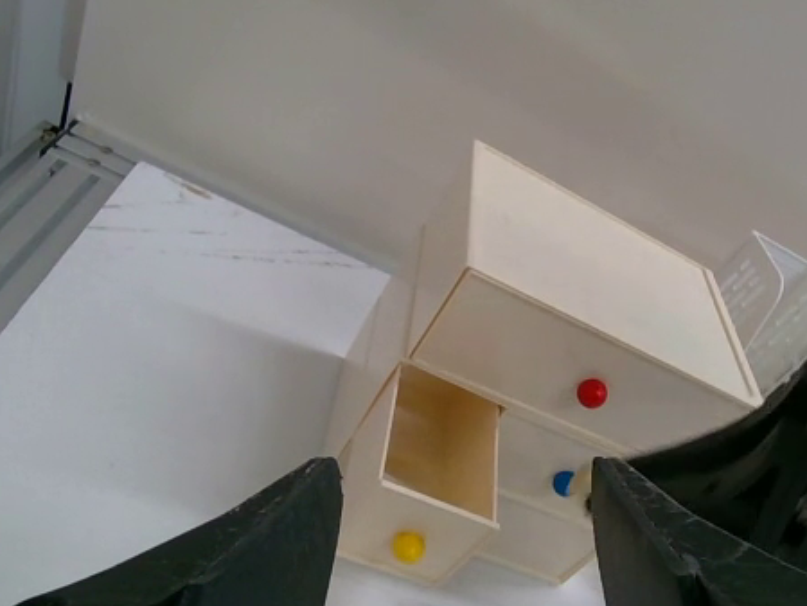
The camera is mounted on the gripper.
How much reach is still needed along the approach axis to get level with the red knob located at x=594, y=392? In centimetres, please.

20 cm

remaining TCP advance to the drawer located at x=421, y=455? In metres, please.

0.20 m

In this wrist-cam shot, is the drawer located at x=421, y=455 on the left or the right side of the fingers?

left

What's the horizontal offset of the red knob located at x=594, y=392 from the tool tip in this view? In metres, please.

right 0.07 m

